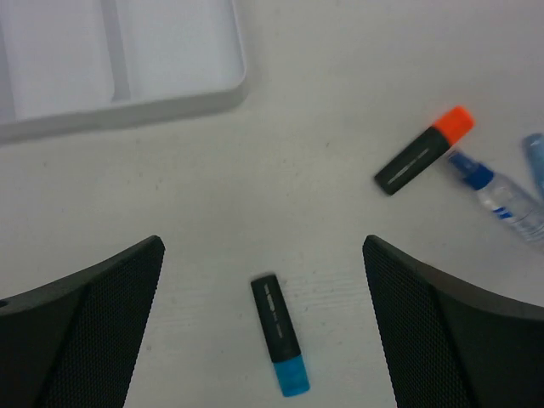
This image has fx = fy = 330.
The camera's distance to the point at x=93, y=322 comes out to 9 centimeters.
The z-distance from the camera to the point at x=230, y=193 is 30 centimeters.
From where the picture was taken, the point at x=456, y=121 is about 30 centimeters away.
